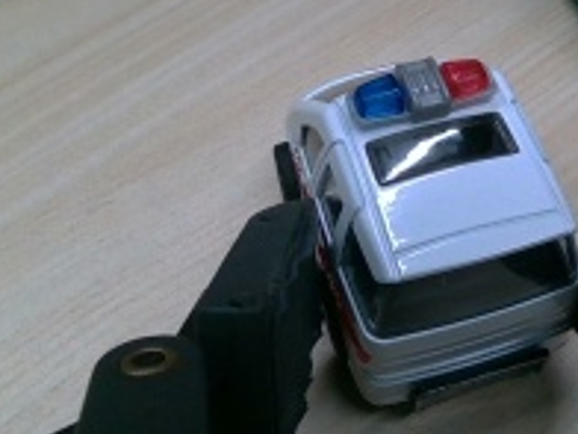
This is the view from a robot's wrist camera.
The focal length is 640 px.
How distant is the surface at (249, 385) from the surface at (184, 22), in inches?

Approx. 4.6 inches

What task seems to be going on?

Gripping or nudging a toy vehicle

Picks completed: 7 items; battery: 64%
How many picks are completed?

7 items

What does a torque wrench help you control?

It helps control how tightly a bolt or nut is turned.

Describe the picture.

A white toy vehicle with a blue and red light bar sits on a pale wood-grain surface, with a black gripper part beside it.

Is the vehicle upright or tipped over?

It is upright.

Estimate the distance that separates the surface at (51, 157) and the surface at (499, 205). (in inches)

Approx. 4.0 inches

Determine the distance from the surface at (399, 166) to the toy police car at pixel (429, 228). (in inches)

Approx. 0.4 inches

